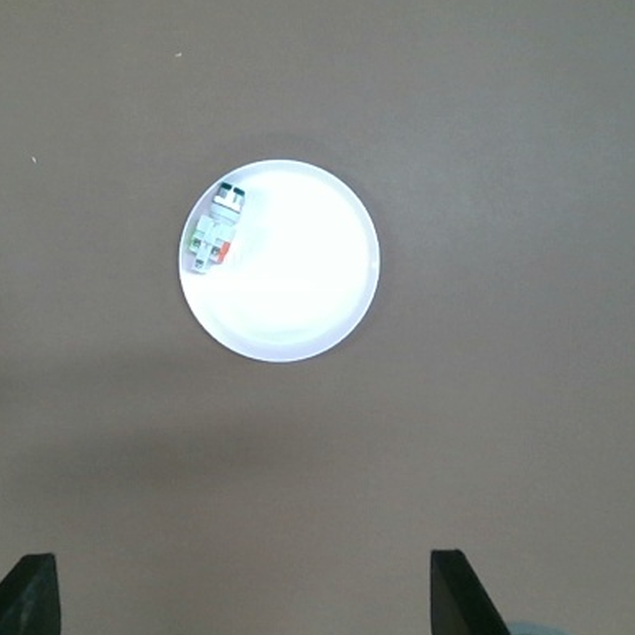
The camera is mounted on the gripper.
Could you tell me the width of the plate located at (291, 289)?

~185mm

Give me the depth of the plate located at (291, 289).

~599mm

